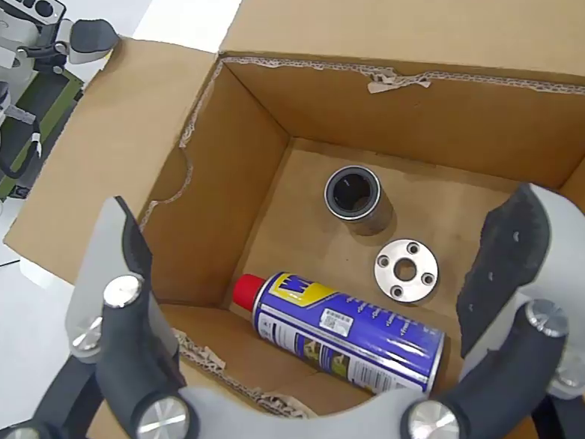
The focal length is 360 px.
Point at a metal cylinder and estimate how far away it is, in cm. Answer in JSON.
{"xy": [355, 195], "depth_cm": 33.7}
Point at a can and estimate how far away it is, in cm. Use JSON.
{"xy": [365, 344], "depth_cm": 27.5}
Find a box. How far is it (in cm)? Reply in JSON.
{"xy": [465, 64], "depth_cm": 22.3}
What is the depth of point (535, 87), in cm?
21.0
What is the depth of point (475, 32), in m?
0.227
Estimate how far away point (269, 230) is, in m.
0.415
